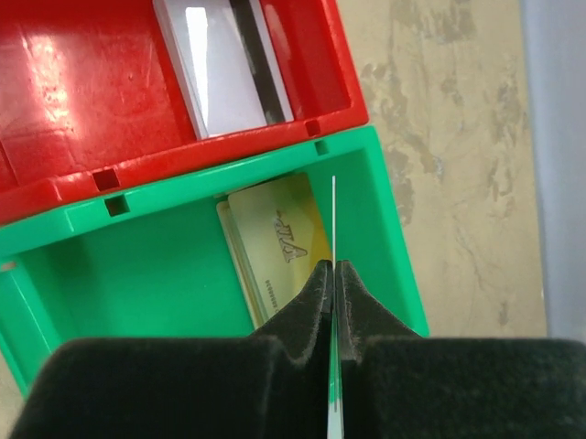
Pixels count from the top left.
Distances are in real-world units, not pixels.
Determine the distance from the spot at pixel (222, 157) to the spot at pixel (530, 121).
~373 millimeters.

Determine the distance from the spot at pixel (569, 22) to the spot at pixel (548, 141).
~122 millimeters.

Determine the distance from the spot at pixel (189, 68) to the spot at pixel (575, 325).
~443 millimeters.

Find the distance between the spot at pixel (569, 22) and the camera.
~380 millimeters.

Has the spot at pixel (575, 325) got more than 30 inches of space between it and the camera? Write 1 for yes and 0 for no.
0

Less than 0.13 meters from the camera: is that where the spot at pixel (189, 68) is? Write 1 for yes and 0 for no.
0

